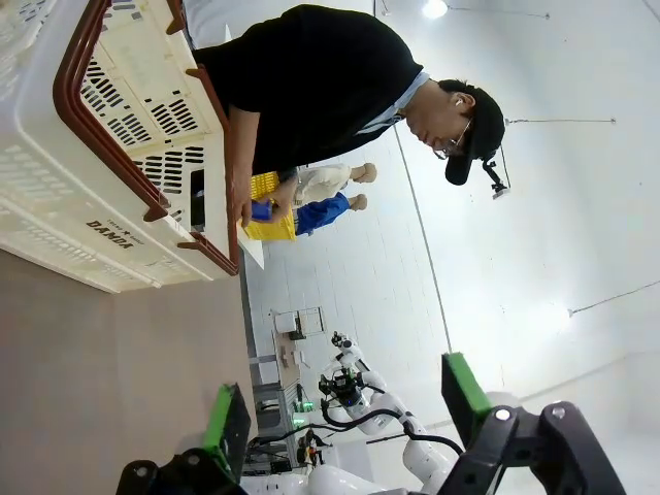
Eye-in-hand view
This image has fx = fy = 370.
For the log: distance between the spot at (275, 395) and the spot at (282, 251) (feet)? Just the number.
7.9
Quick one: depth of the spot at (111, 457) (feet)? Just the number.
1.3
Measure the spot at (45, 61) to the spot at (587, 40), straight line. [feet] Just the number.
18.9
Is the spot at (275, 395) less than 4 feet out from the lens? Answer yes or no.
no
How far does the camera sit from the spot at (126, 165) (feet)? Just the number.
0.7
